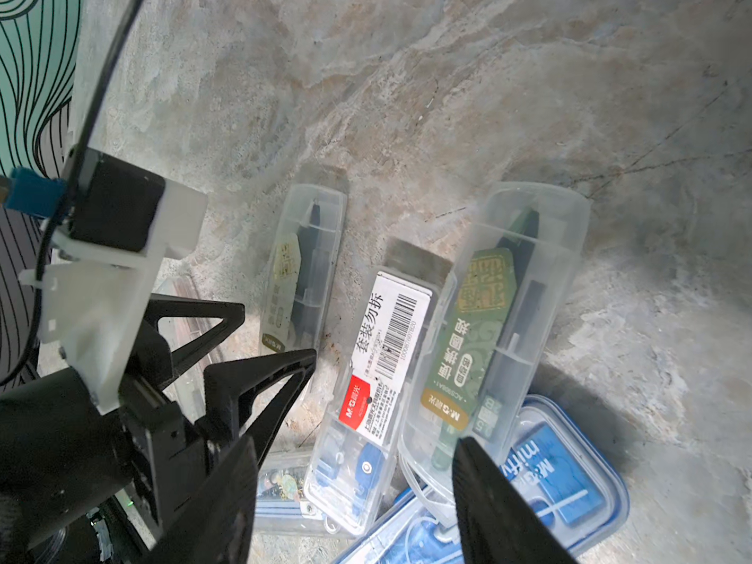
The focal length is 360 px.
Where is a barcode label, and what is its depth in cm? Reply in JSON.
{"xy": [398, 301], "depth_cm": 18.3}
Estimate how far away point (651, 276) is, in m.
0.141
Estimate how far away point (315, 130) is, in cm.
23.0
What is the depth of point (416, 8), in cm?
19.4
